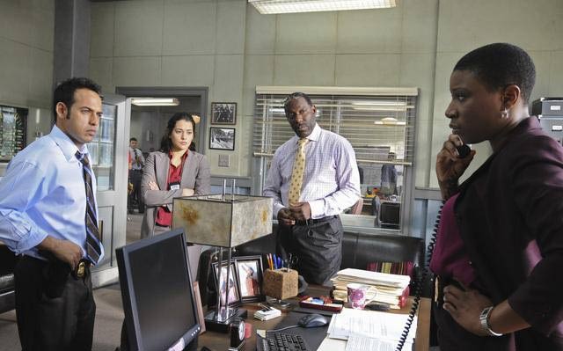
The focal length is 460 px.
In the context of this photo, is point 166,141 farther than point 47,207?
Yes

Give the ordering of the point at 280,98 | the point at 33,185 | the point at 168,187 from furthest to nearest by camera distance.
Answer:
the point at 280,98 > the point at 168,187 > the point at 33,185

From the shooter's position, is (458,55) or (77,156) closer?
(77,156)

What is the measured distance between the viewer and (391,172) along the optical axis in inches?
198

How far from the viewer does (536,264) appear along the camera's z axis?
3.11ft

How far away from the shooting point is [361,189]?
511 centimetres

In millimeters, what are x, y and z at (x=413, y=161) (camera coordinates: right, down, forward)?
(1406, -150, 4934)

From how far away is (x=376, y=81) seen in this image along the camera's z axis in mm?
5039

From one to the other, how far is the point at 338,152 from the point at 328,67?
2748mm

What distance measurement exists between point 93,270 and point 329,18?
370cm

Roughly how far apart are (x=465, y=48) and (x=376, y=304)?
370 centimetres

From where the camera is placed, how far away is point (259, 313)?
5.85 ft

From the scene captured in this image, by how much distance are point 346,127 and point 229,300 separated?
11.7 feet

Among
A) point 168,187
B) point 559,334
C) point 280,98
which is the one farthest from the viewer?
point 280,98

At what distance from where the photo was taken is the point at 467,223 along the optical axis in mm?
1057

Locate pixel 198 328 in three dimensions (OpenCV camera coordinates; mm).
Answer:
(-258, 475, 1434)

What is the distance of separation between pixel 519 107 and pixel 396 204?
4075 mm

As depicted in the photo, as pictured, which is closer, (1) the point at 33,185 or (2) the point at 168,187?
(1) the point at 33,185

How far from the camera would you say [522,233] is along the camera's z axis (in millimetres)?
967

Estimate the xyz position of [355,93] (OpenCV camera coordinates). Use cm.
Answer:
(81, -89, 505)

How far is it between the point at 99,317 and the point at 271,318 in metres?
2.67

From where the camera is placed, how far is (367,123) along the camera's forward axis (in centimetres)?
505

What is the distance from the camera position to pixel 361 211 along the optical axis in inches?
201
